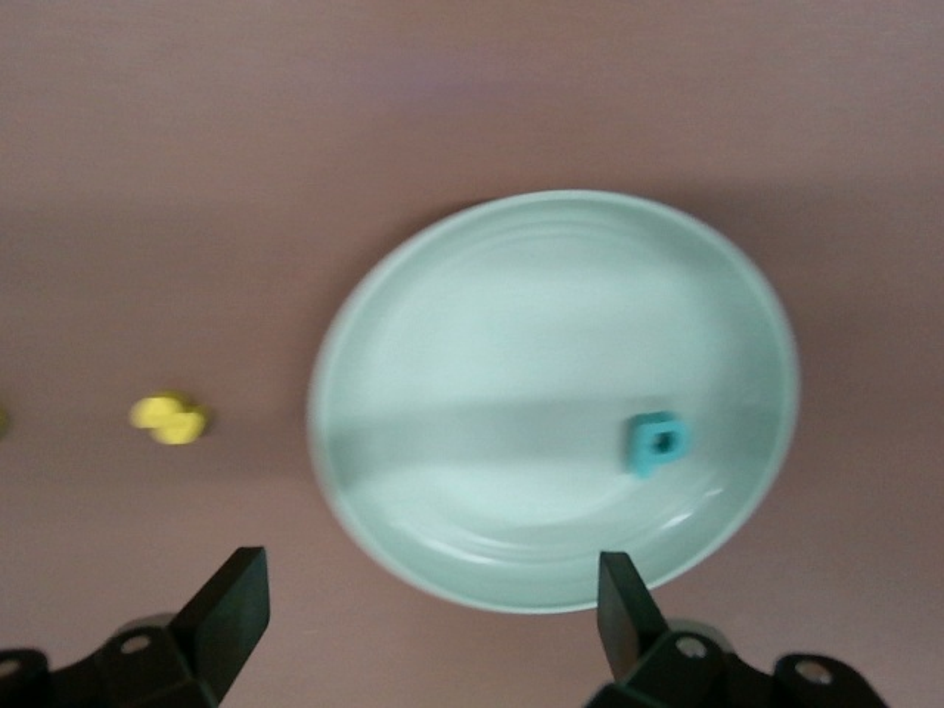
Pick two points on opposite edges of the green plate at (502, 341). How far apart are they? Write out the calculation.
True size ≈ 19.8 cm
Edges: (318, 475), (788, 326)
Apparent size = √((788 - 318)² + (475 - 326)²) = 493 px
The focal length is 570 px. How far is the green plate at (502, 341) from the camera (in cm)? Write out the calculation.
Depth = focal length × true size / apparent size = 570 × 19.8 / 493 = 22.9 cm
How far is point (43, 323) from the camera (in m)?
0.238
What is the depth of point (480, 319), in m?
0.240
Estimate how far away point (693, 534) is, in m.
0.268
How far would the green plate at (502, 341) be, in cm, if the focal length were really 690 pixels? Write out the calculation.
Depth = focal length × true size / apparent size = 690 × 19.8 / 493 = 27.7 cm
